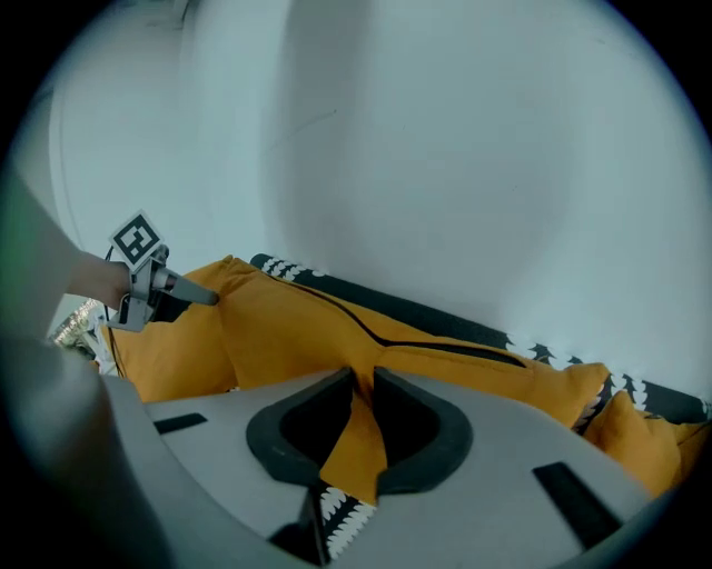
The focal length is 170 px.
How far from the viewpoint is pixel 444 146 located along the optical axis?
0.139 metres

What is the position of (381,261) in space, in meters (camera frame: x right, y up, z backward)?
(0.038, 0.038, -0.267)

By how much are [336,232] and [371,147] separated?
0.153m

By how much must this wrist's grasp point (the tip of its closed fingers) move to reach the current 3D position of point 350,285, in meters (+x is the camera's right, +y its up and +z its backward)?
(-0.006, 0.053, -0.222)

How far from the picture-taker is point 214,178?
0.549 metres

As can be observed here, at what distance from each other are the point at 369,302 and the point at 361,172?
0.206 meters

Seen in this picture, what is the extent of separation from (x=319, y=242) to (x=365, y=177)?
16.7 centimetres

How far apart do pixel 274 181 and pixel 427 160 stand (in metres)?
0.340

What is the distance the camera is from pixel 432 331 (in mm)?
221

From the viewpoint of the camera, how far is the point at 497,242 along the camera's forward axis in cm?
15.4

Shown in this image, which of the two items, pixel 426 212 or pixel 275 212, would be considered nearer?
pixel 426 212

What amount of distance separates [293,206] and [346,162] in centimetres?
16.9

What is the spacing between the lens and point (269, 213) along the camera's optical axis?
0.401 meters

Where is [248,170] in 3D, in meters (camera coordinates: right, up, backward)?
(-0.306, 0.323, -0.370)

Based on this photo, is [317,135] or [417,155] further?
[317,135]

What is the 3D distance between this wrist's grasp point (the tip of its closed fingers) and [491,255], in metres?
0.194

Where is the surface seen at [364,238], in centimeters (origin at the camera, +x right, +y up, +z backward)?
(1.1, 7.6, -26.6)

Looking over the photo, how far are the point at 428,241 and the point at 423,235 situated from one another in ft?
0.037

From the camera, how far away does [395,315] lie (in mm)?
257

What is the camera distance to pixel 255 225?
0.476 meters

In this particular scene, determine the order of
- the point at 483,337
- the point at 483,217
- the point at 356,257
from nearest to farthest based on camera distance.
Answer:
the point at 483,217 → the point at 483,337 → the point at 356,257

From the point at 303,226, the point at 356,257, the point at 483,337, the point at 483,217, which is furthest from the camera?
the point at 303,226

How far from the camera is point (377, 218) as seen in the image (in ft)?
0.770

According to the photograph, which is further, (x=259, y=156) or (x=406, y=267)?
(x=259, y=156)

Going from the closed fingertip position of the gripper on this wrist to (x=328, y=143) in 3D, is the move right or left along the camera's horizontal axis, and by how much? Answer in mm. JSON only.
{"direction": "left", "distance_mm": 38}

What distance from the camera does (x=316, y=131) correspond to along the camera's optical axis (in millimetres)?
214
